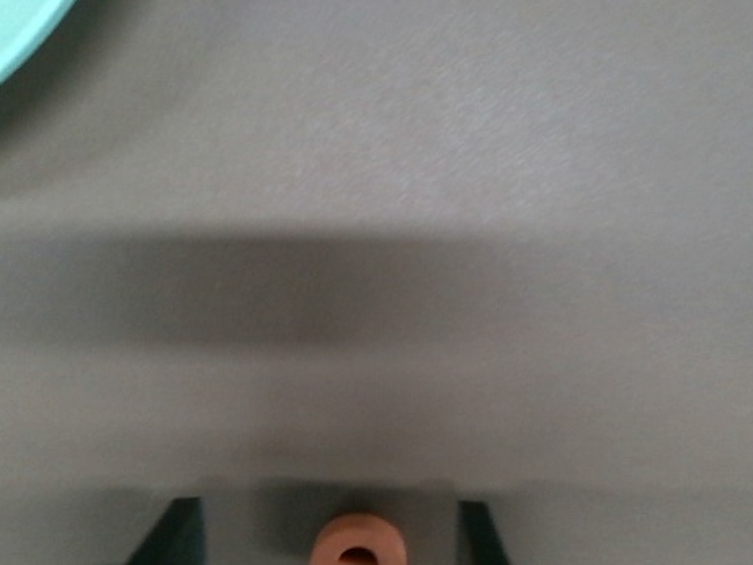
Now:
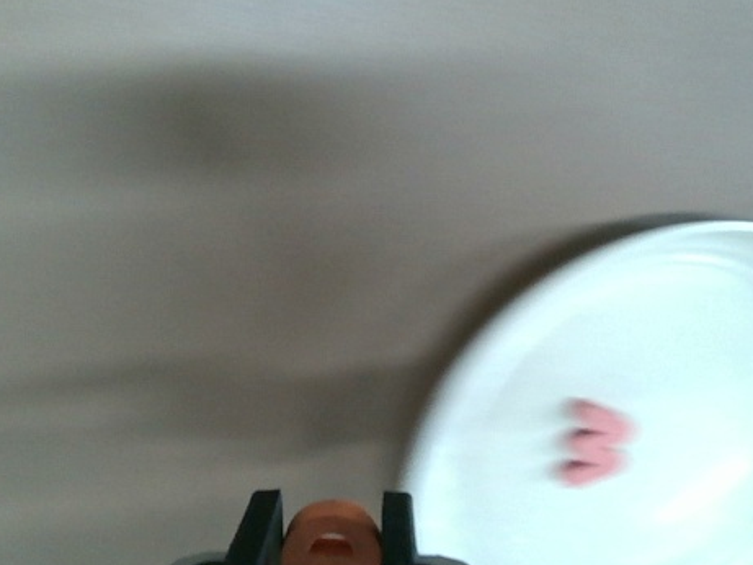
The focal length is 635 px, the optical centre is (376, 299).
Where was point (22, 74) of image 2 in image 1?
out of view
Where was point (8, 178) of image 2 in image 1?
out of view
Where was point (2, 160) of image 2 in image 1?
out of view
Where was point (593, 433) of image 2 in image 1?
out of view
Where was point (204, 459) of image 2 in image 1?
out of view
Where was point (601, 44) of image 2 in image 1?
out of view
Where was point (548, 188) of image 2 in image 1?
out of view
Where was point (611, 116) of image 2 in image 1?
out of view
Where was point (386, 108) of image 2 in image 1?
out of view
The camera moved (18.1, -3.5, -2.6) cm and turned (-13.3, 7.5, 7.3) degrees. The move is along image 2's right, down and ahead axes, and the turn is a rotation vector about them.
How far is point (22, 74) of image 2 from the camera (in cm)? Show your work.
In image 1: out of view, so can't triangulate
Depth by eye ≈ 17.8 cm
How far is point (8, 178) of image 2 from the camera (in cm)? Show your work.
In image 1: out of view, so can't triangulate
Depth by eye ≈ 18.6 cm
